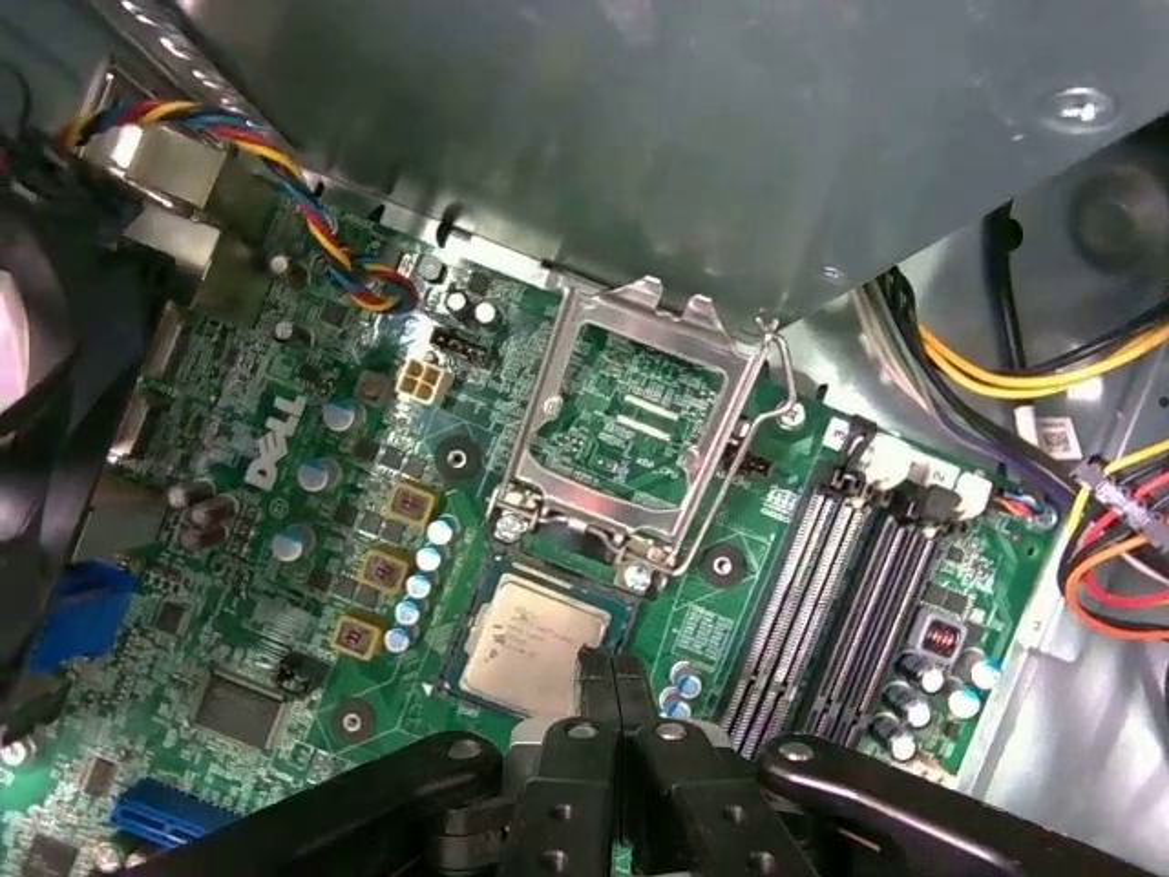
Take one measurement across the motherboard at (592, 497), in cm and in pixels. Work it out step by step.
Real size ≈ 21.2 cm
Endpoints: (89, 551), (956, 458)
Apparent size = √((956 − 89)² + (551 − 458)²) = 872 px
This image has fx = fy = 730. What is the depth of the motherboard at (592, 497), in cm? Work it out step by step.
Distance from the camera = focal length × real size ÷ apparent size = 730 × 21.2 ÷ 872 = 17.7 cm
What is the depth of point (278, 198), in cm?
19.0
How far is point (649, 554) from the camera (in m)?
0.19
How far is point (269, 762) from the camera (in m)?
0.19
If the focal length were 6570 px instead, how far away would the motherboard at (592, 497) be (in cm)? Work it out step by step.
Distance from the camera = focal length × real size ÷ apparent size = 6570 × 21.2 ÷ 872 = 159.7 cm
